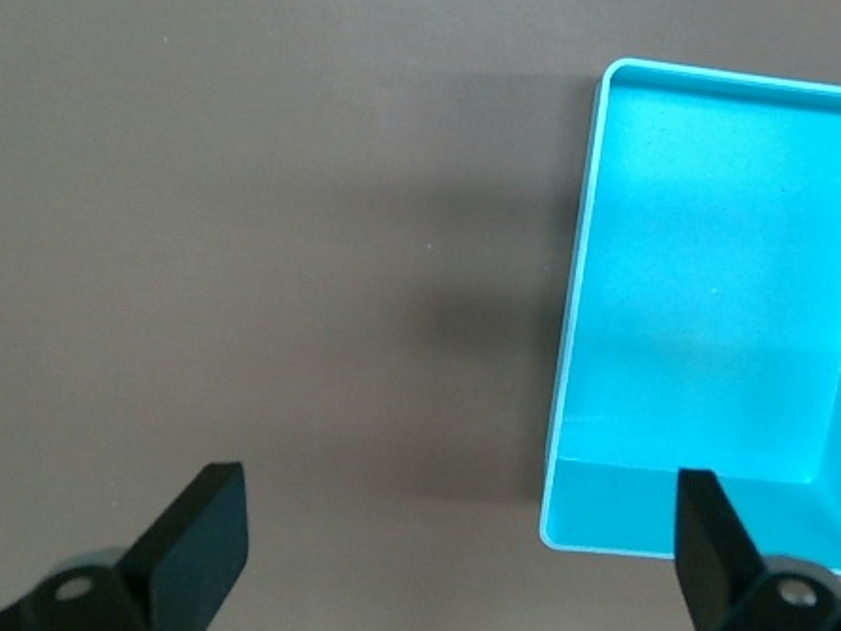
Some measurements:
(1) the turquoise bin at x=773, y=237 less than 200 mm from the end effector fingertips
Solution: No.
